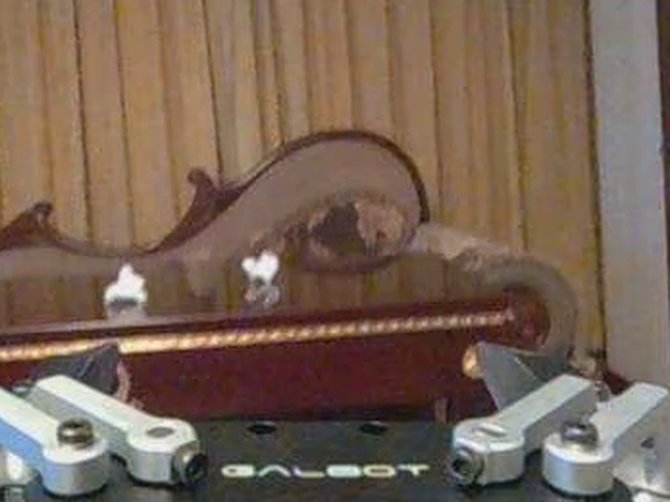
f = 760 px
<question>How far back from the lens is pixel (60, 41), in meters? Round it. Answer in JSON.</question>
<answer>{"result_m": 3.00}</answer>
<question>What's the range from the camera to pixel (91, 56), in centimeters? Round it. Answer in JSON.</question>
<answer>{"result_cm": 303}</answer>
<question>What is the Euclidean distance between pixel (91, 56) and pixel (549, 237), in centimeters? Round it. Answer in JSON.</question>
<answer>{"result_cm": 214}</answer>
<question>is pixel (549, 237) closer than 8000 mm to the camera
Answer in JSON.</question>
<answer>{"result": true}</answer>
